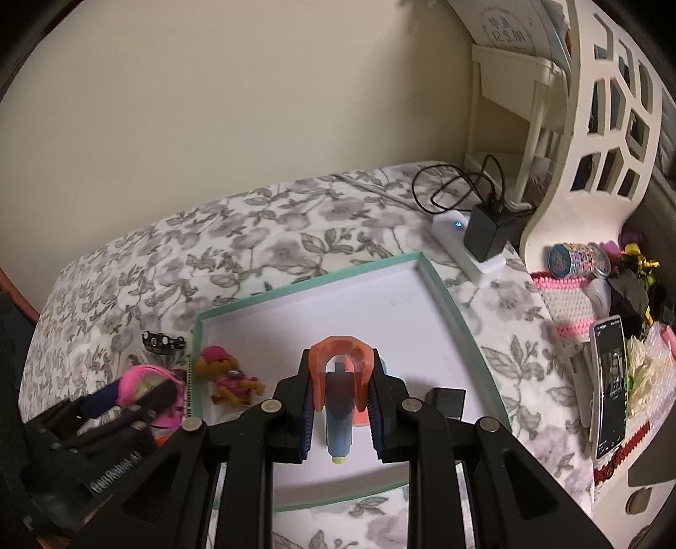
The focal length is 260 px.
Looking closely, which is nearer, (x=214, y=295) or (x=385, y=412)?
(x=385, y=412)

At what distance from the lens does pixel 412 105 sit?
41.5 centimetres

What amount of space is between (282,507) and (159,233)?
56.8 centimetres

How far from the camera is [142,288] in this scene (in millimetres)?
375

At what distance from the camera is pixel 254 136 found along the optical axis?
17.06 inches

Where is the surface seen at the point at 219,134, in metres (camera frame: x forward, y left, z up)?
(0.415, 0.235, 0.315)

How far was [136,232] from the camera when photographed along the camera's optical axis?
508 millimetres

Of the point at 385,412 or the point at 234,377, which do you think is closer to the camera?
the point at 385,412

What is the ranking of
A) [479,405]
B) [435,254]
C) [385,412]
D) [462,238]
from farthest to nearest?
[435,254], [462,238], [479,405], [385,412]

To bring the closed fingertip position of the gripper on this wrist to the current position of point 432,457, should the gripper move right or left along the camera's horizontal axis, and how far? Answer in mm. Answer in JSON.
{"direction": "right", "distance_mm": 24}

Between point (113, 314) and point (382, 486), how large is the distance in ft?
1.675

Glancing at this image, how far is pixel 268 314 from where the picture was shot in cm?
31.0

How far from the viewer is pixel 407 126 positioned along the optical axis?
452 mm

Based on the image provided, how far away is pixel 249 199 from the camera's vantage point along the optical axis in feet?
1.564

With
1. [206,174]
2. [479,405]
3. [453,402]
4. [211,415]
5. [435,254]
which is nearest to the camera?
[453,402]

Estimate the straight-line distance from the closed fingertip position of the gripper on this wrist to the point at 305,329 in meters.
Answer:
0.168

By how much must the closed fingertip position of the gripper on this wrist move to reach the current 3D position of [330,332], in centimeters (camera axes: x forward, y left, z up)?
(15.7, 0.8, -1.0)

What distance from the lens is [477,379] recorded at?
0.223 meters

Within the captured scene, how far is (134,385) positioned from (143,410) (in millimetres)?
65

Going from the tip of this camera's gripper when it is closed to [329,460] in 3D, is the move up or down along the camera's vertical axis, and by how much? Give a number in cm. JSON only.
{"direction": "down", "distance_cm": 12.4}

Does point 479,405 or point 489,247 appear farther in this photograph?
point 489,247

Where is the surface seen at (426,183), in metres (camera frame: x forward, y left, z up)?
(0.434, -0.167, 0.200)

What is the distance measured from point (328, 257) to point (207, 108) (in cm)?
39.5

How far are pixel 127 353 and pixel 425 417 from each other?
1.418ft

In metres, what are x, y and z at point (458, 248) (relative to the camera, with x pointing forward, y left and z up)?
(0.306, -0.157, 0.054)

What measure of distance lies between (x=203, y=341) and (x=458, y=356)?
0.302m

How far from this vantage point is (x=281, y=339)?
0.947ft
